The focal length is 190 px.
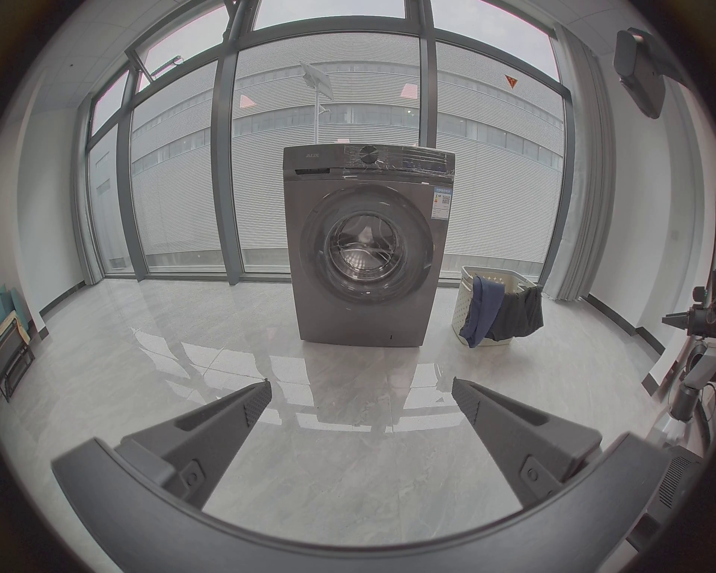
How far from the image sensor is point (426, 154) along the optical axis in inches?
21.09

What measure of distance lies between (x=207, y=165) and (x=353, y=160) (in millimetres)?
1459

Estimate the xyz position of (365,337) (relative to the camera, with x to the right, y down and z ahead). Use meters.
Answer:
(0.036, 0.232, 0.869)

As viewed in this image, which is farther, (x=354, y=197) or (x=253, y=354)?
(x=253, y=354)

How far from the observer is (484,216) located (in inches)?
53.06

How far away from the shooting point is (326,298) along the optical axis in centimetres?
78.7

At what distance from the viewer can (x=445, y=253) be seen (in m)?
1.494

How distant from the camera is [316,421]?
56.2 centimetres

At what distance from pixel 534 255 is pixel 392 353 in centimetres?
178.0

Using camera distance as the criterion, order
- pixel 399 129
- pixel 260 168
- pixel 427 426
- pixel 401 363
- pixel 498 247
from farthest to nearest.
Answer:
pixel 498 247, pixel 260 168, pixel 399 129, pixel 401 363, pixel 427 426

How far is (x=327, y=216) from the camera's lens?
0.655 metres

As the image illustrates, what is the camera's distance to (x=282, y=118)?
1.056m

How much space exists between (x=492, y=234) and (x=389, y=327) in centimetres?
130.2

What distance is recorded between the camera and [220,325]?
3.215 feet

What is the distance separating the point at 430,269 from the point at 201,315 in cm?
136.2

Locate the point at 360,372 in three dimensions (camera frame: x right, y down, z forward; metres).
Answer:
(0.011, 0.359, 0.767)

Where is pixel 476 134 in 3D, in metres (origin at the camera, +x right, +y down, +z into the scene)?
(0.890, -1.135, 1.074)

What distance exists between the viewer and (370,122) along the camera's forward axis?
1.073 meters

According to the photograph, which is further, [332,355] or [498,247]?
[498,247]

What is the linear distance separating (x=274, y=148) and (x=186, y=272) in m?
1.455

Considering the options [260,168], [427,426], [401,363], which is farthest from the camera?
[260,168]

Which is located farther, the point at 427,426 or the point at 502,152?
the point at 502,152

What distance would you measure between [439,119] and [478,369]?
5.237ft
